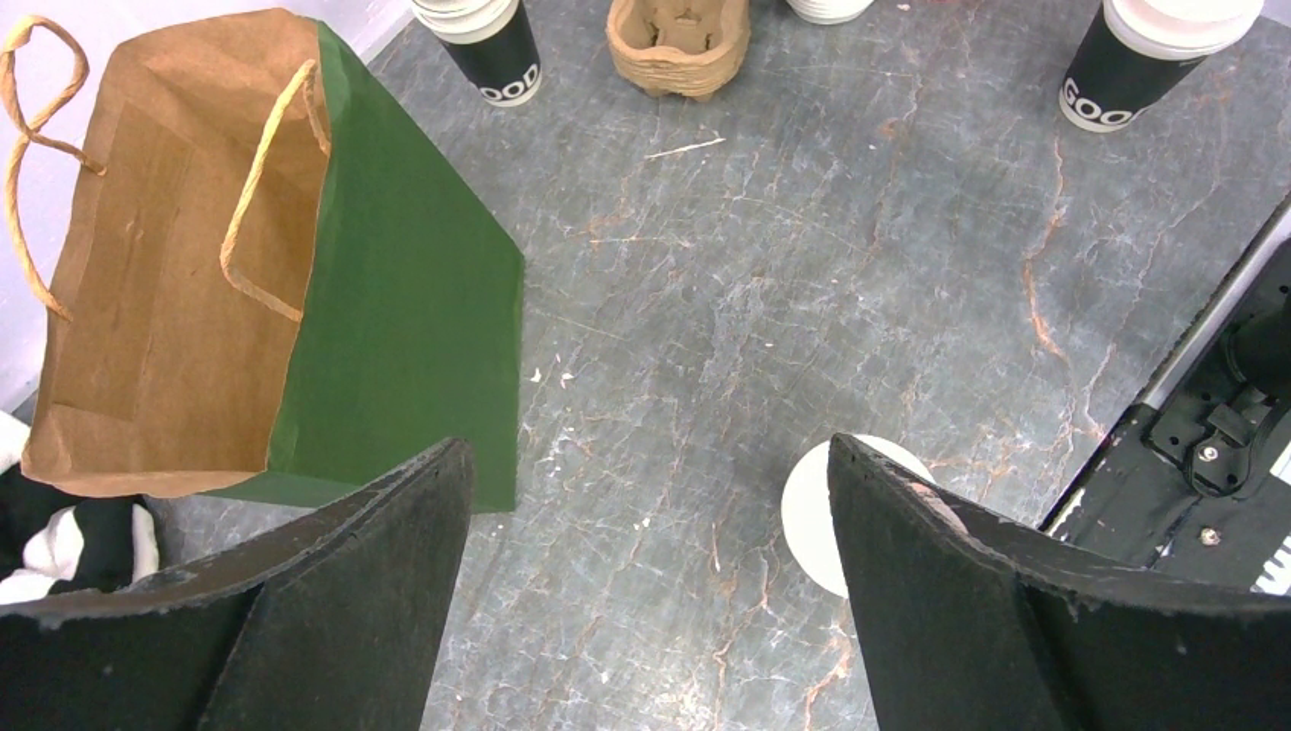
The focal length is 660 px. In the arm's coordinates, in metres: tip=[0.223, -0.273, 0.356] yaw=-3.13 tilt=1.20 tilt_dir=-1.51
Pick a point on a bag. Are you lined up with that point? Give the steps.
Bag: at (320, 274)
Going straight down, the gripper lands at: (720, 537)
Gap right in the picture ≈ -0.146 m
Gap up in the picture ≈ 0.091 m
Picture right, in the arm's axes = (cos(yaw), sin(yaw)) = (cos(-3.13), sin(-3.13)) = (-1.000, -0.012)
Picture up, in the arm's axes = (-sin(yaw), cos(yaw)) = (0.012, -1.000)
Move = gap right × picture right + gap up × picture up = -0.146 × (-1.000, -0.012) + 0.091 × (0.012, -1.000) = (0.147, -0.089) m
New position = tip + move = (0.223, -0.273) + (0.147, -0.089) = (0.370, -0.362) m
Length of the move = √(0.147² + (-0.089)²) = 0.172 m
Lined up (within 0.02 m)? 0.172 ≥ 0.02, so no
